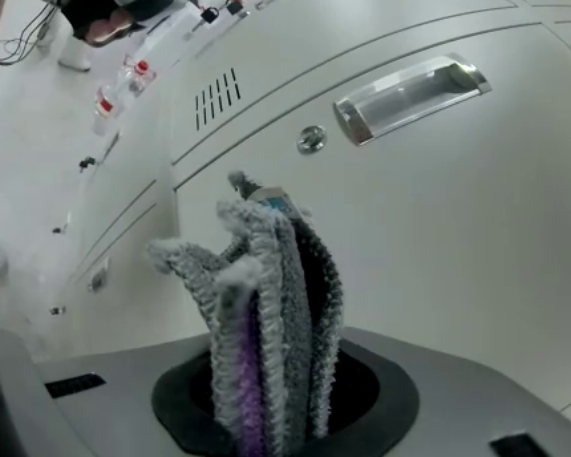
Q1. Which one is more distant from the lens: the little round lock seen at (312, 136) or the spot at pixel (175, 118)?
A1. The spot at pixel (175, 118).

